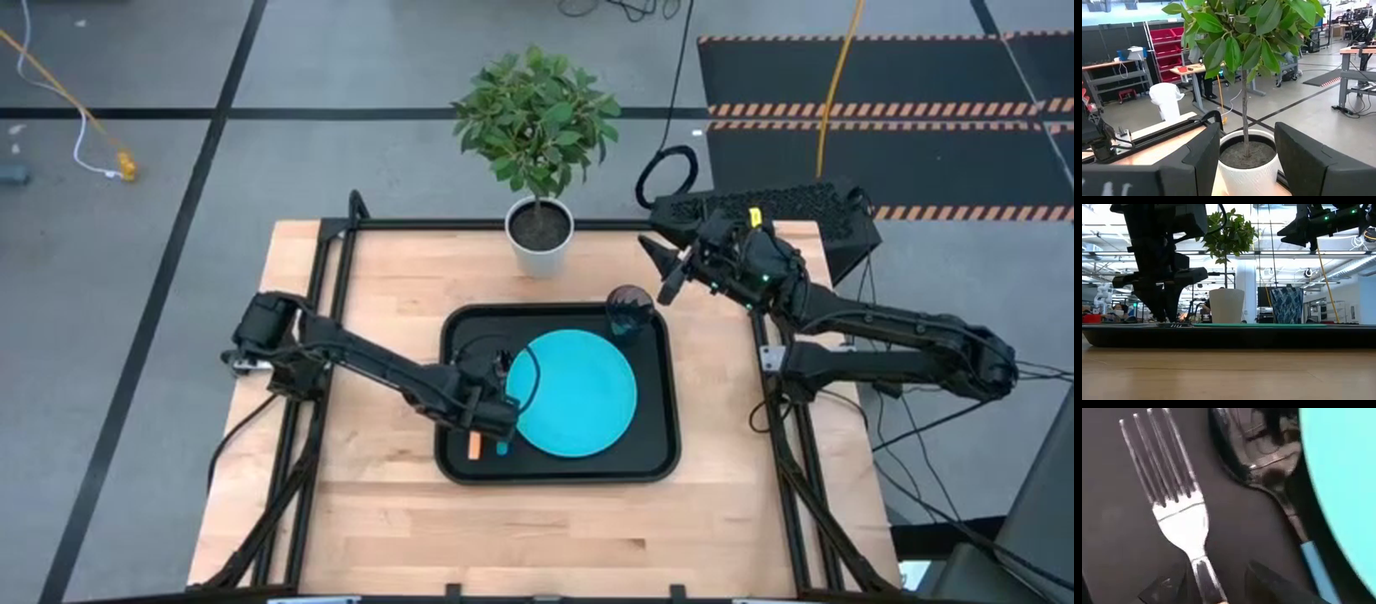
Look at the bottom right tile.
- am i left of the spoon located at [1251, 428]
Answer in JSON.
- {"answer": true}
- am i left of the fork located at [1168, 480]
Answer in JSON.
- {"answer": false}
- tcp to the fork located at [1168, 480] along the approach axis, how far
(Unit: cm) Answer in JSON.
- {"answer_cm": 4.4}
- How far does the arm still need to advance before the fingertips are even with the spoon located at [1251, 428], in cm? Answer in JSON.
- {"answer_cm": 3.8}
